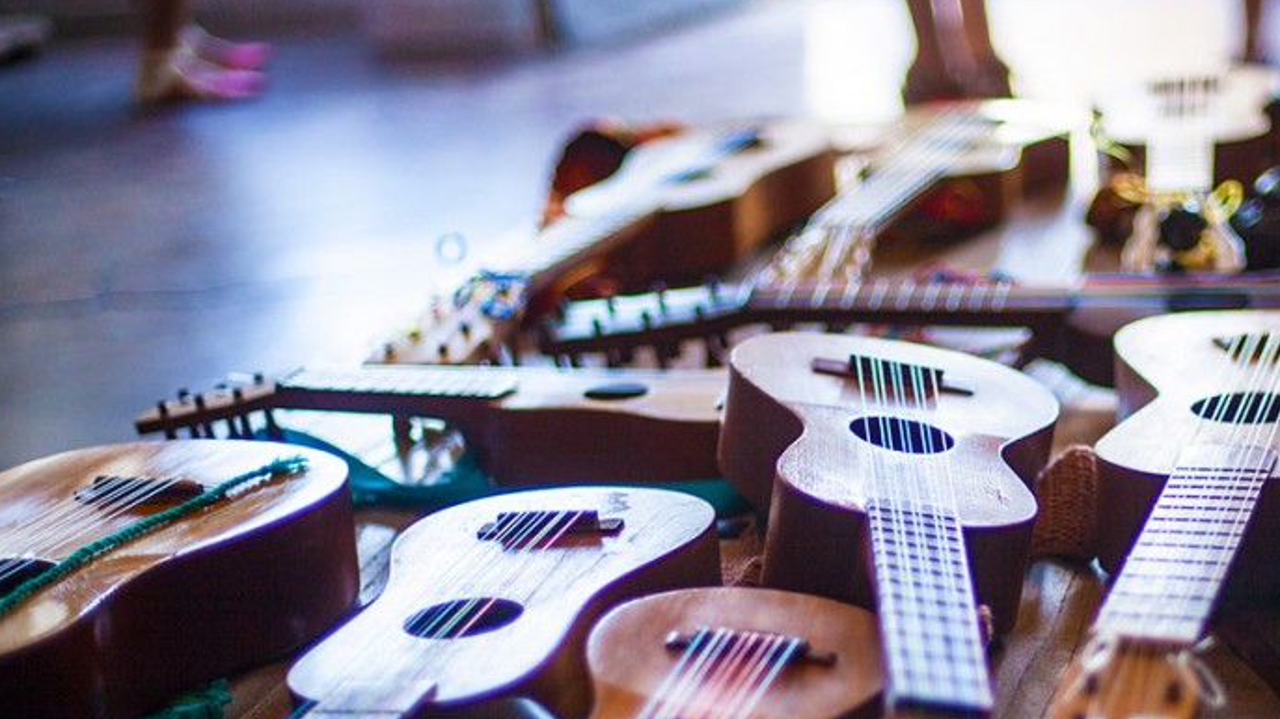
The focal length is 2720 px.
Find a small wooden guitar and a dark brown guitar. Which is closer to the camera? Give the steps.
Small wooden guitar: at (1001, 300), depth ≈ 225.1 cm
Dark brown guitar: at (494, 412), depth ≈ 204.5 cm
Comparison: 204.5 < 225.1
Answer: dark brown guitar
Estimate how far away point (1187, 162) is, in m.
2.725
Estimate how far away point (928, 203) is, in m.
2.776
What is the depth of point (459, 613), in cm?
166.1
